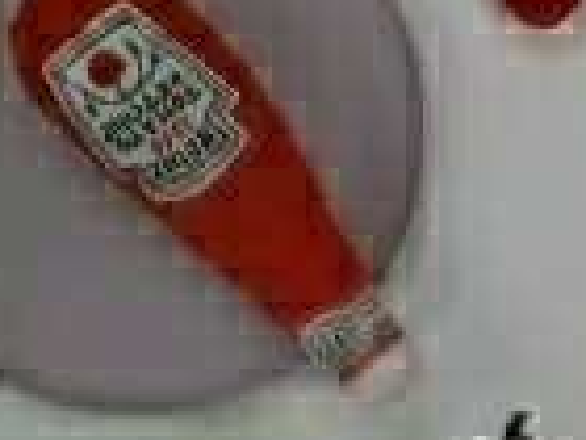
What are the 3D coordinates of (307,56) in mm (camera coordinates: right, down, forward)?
(6, -67, 536)

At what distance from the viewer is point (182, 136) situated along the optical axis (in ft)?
1.692

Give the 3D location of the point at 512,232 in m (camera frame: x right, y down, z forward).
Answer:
(0.092, 0.005, 0.536)

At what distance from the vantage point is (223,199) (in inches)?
20.29

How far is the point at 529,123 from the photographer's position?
1.758ft

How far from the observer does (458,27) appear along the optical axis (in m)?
0.539

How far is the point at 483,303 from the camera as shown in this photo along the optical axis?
21.13 inches

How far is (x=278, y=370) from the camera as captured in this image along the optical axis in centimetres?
54.4

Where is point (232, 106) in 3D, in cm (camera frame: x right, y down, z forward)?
(-2.3, -4.4, 51.7)

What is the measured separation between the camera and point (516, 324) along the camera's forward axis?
535 millimetres

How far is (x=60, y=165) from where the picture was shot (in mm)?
555

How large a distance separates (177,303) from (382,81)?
0.415ft

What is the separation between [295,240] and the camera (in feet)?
1.686
